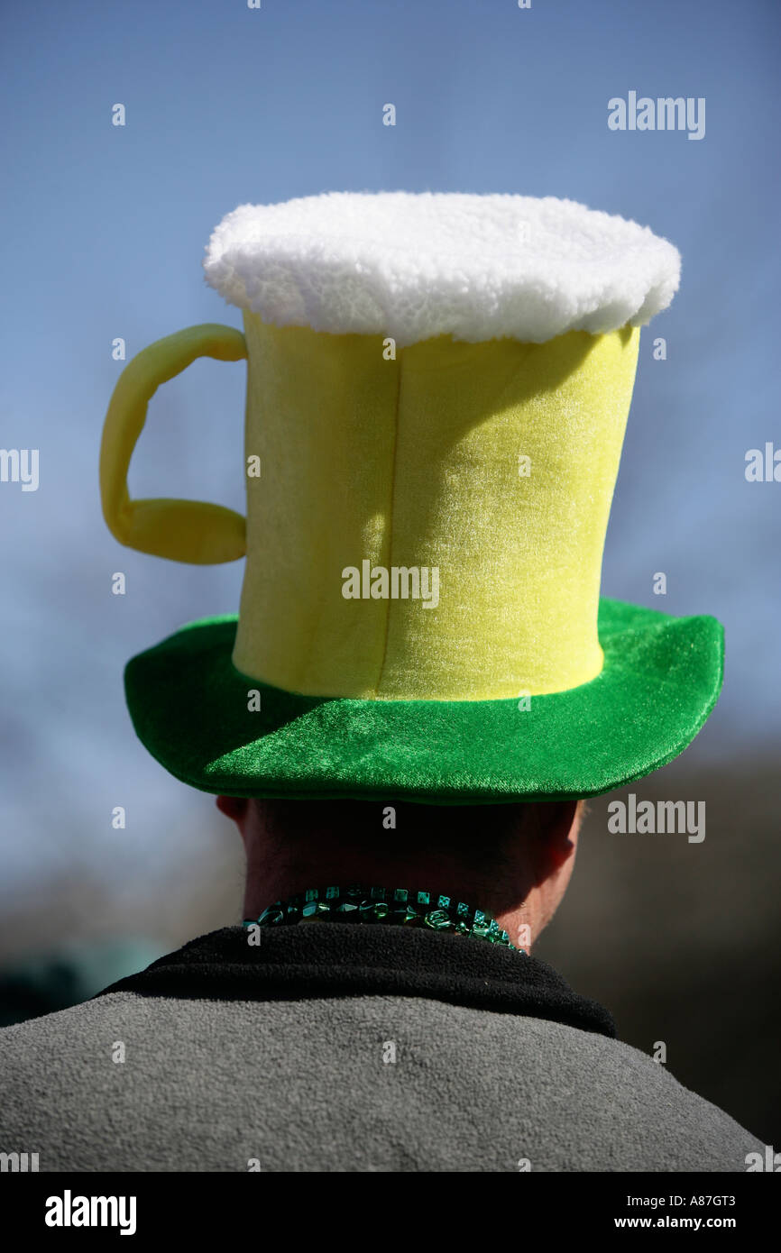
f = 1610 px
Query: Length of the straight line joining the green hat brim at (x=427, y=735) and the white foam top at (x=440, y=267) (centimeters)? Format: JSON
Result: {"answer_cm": 21.6}
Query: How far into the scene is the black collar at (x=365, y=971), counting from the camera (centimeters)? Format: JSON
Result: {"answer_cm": 72.7}
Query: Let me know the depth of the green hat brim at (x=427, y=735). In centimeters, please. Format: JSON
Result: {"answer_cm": 76.2}
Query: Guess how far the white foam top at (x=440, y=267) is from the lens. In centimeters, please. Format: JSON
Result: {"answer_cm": 72.2}
